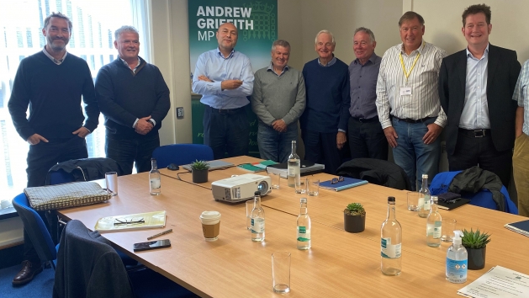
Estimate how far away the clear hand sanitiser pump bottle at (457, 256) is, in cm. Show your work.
Edges: (456, 230), (456, 283)
Actual size ≈ 19.1 cm
Size in pixels = 283 − 230 = 53 px
Focal length ≈ 490 px
Distance from the camera = focal length × actual size / size in pixels = 490 × 19.1 / 53 = 176.6 cm
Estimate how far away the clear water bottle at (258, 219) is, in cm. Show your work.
Edges: (256, 191), (258, 241)
Actual size ≈ 22.7 cm
Size in pixels = √((258 − 256)² + (241 − 191)²) = 50 px
Distance from the camera = focal length × actual size / size in pixels = 490 × 22.7 / 50 = 222.5 cm
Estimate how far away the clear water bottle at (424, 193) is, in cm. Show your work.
Edges: (426, 174), (423, 217)
Actual size ≈ 23.0 cm
Size in pixels = √((426 − 423)² + (217 − 174)²) = 43 px
Distance from the camera = focal length × actual size / size in pixels = 490 × 23.0 / 43 = 262.1 cm
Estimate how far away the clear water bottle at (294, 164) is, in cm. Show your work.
Edges: (294, 140), (293, 187)
Actual size ≈ 30.7 cm
Size in pixels = √((294 − 293)² + (187 − 140)²) = 47 px
Distance from the camera = focal length × actual size / size in pixels = 490 × 30.7 / 47 = 320.1 cm
